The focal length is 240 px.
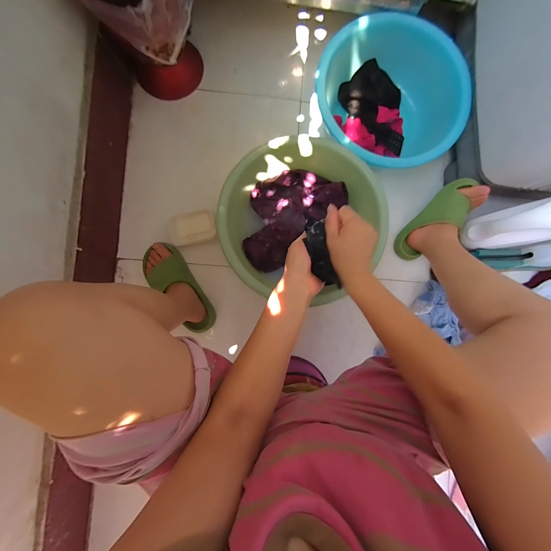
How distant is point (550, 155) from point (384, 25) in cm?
48.3

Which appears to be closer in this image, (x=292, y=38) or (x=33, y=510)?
(x=33, y=510)

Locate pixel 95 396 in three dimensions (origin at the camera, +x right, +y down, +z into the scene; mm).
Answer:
(-172, 116, 228)

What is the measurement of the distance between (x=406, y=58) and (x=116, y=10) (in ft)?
2.157

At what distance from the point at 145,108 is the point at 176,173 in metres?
0.190

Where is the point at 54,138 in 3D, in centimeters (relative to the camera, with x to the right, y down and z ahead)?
(-45.3, -28.0, 48.9)

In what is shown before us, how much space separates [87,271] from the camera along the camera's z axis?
22.14 inches

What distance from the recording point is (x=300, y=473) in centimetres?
23.9

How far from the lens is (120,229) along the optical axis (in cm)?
65.6

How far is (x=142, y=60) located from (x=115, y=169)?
26.6 centimetres

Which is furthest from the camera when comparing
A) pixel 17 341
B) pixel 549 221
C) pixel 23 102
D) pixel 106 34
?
pixel 106 34

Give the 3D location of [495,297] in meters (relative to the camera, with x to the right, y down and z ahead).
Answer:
(0.379, 0.038, 0.411)

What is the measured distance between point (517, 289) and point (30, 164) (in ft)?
2.941

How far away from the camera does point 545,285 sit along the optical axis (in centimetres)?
65.4

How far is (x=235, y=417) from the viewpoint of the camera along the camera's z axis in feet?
0.960

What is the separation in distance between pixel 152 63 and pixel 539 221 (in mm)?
943

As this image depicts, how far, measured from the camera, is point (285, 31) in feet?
2.358

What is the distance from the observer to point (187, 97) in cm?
66.7

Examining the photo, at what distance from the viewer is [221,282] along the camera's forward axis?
2.325ft

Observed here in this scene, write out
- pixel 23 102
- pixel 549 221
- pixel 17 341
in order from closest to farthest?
1. pixel 17 341
2. pixel 23 102
3. pixel 549 221

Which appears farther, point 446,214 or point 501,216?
point 446,214

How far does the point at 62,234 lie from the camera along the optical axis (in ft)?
1.697

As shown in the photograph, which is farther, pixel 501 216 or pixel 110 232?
pixel 110 232
